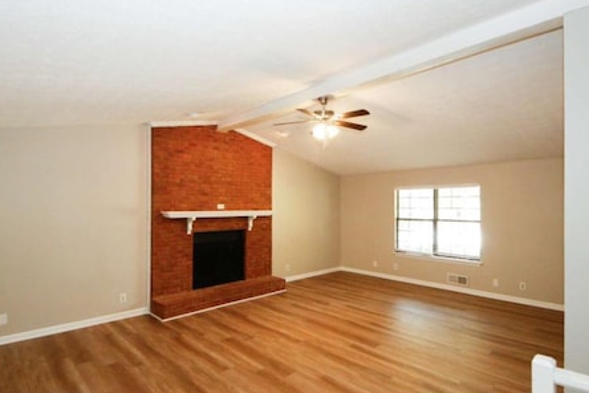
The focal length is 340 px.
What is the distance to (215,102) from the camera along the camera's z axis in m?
3.97

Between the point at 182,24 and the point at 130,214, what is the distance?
3.60 meters

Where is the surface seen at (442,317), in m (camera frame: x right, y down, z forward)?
(2.07, 1.69, 4.68)

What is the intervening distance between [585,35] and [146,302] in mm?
5464

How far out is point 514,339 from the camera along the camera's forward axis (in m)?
3.92

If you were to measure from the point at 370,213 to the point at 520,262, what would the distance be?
295cm

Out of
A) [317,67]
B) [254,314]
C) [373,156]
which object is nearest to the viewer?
[317,67]

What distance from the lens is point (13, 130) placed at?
401 centimetres

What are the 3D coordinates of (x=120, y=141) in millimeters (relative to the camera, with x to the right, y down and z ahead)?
(-2387, -753, 4782)

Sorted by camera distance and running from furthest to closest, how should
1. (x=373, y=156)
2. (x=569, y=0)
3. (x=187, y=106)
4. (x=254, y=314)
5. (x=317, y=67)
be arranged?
(x=373, y=156)
(x=254, y=314)
(x=187, y=106)
(x=317, y=67)
(x=569, y=0)

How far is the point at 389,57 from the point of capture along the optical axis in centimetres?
275

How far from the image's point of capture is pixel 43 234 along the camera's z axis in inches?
164

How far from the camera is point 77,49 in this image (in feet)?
6.80

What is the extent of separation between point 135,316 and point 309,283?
318 cm

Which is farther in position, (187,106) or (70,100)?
(187,106)

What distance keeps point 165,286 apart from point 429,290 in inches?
179

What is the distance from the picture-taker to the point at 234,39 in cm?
219

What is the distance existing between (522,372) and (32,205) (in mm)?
5520

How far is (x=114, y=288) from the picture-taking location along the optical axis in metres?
4.70

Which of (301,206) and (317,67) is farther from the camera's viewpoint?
(301,206)

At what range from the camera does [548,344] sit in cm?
376

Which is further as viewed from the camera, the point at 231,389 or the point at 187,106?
the point at 187,106

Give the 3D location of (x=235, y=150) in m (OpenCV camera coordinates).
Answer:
(-1.02, -0.80, 6.03)
